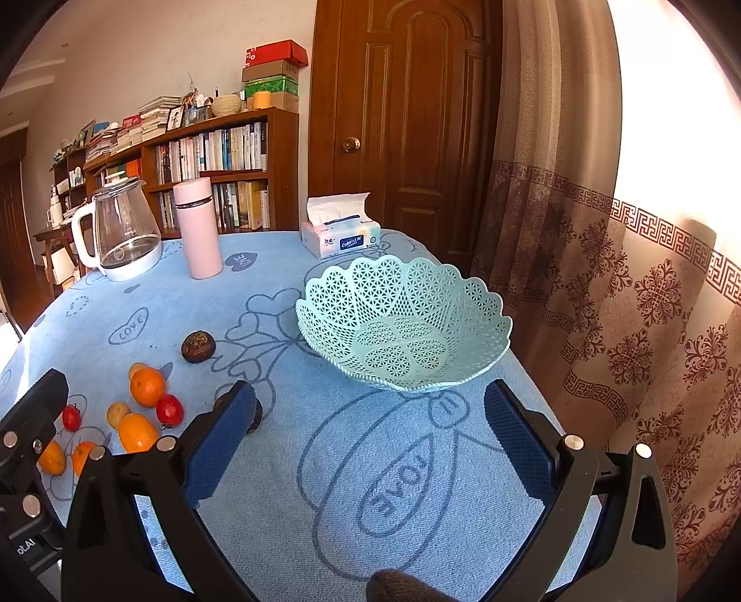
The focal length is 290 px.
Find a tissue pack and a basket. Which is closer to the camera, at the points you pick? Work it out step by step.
Tissue pack: at (341, 226), depth: about 49.3 cm
Basket: at (397, 324), depth: about 33.6 cm
Depths: 33.6 < 49.3
Closer: basket
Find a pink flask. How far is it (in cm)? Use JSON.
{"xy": [197, 216], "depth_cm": 36.9}
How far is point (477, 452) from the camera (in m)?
0.194
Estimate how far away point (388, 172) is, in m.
1.133
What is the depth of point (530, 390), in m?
0.254
